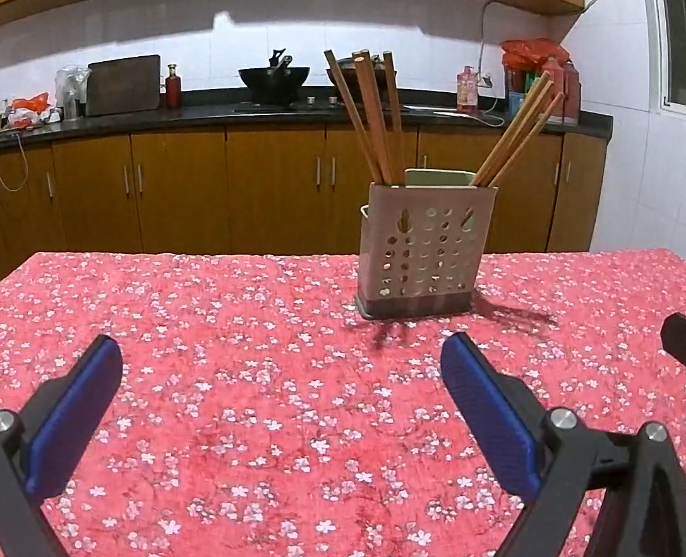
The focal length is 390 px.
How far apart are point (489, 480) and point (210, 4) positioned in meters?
2.13

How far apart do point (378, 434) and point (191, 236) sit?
1.41 meters

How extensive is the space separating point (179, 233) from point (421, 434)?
144.3 cm

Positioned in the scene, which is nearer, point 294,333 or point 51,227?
point 294,333

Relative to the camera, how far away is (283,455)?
9.77 inches

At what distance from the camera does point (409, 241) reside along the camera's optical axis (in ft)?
1.24

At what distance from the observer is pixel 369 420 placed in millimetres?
283

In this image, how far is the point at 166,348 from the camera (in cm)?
33.3

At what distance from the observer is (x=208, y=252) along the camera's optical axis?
5.078 feet

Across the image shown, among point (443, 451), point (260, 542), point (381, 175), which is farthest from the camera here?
point (381, 175)

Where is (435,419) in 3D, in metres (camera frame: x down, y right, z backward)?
(0.110, 0.074, -0.285)

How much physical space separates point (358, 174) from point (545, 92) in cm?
125.2

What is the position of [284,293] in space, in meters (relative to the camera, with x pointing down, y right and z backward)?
(0.017, -0.067, -0.446)

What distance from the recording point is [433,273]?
39.9cm

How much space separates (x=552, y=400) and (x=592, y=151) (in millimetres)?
1932

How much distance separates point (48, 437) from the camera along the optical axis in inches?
2.29

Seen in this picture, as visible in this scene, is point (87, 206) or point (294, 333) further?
point (87, 206)

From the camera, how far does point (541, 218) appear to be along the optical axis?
5.815 ft

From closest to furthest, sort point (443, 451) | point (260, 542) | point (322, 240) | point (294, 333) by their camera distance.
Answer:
point (260, 542) < point (443, 451) < point (294, 333) < point (322, 240)

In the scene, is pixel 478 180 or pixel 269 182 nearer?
pixel 478 180

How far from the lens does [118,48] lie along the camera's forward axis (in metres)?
1.51

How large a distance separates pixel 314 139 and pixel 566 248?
149.1cm

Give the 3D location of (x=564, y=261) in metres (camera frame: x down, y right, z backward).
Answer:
(-0.016, 0.370, -0.570)
